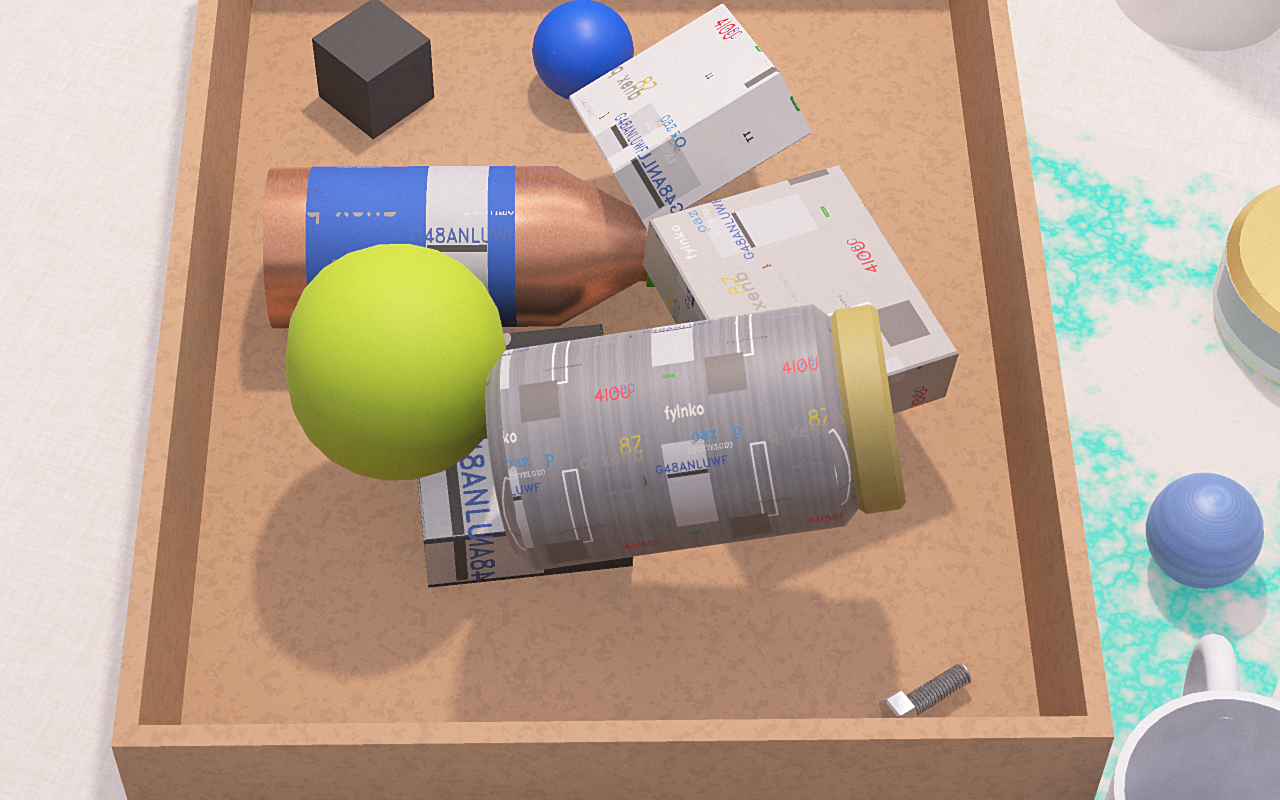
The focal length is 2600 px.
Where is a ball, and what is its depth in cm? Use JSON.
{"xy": [579, 45], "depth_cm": 100.1}
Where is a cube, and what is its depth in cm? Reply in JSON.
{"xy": [373, 67], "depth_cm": 99.6}
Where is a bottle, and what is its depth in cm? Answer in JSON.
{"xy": [463, 213], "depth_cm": 91.9}
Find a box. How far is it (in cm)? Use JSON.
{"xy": [690, 115], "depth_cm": 91.6}
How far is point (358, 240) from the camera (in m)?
0.917
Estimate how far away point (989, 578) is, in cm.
89.9
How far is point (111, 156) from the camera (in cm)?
101.4
